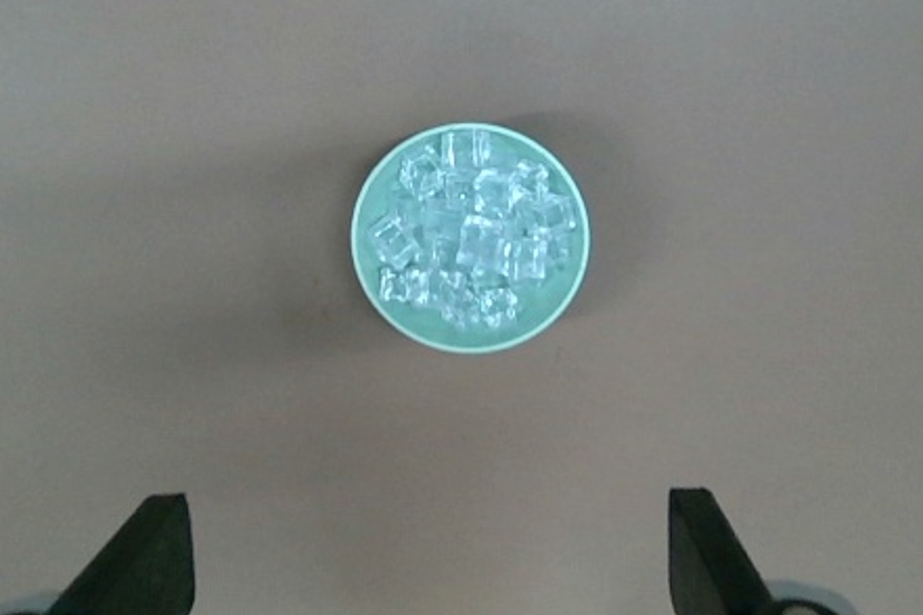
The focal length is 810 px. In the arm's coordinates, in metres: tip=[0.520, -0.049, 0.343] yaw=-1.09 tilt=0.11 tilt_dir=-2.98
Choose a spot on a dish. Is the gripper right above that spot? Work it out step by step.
Dish: at (469, 239)
Where the gripper would land: (477, 199)
Offset right in the picture ≈ -0.005 m
Offset up in the picture ≈ -0.023 m
Picture right, in the arm's axes = (cos(yaw), sin(yaw)) = (cos(-1.09), sin(-1.09)) = (0.462, -0.887)
Picture up, in the arm's axes = (-sin(yaw), cos(yaw)) = (0.887, 0.462)
Move = offset right * picture right + offset up * picture up = -0.005 * (0.462, -0.887) + (-0.023) * (0.887, 0.462) = (-0.023, -0.006) m
Goal = tip + move = (0.520, -0.049) + (-0.023, -0.006) = (0.497, -0.055) m
Length of the move = sqrt((-0.023)^2 + (-0.006)^2) = 0.024 m
Lined up (within 0.02 m)? 0.024 >= 0.02, so no
